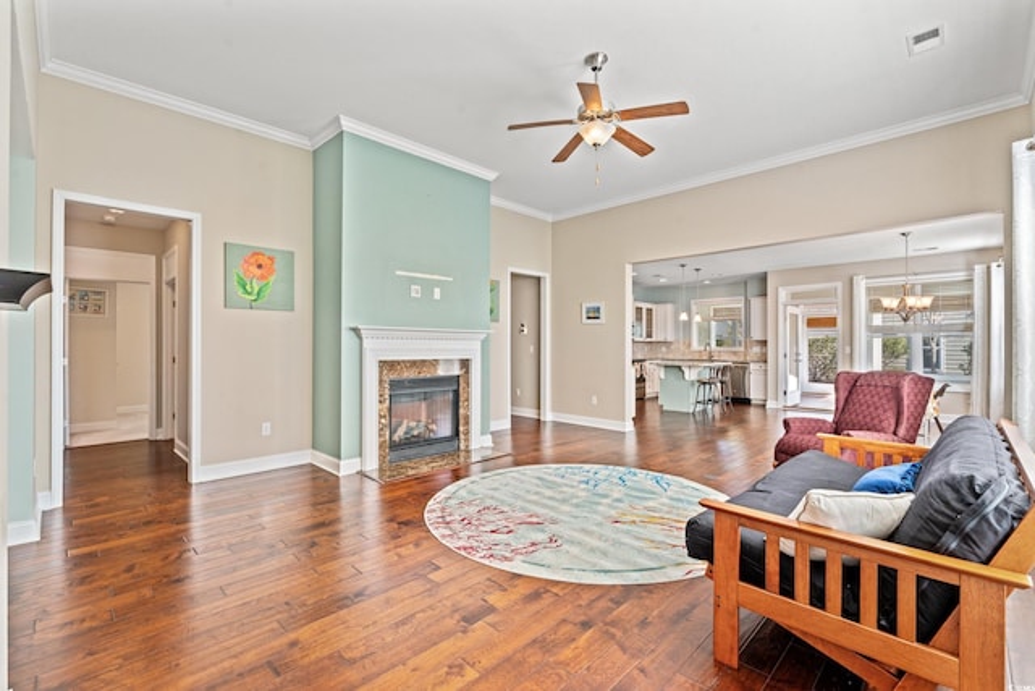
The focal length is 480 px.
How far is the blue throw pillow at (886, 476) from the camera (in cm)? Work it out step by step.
Edge pixels: (855, 483), (917, 477)
Actual span ≈ 27.1 cm
Span in pixels = √((917 − 855)² + (483 − 477)²) = 62 px
Depth = focal length × actual span / span in pixels = 480 × 27.1 / 62 = 209.8 cm
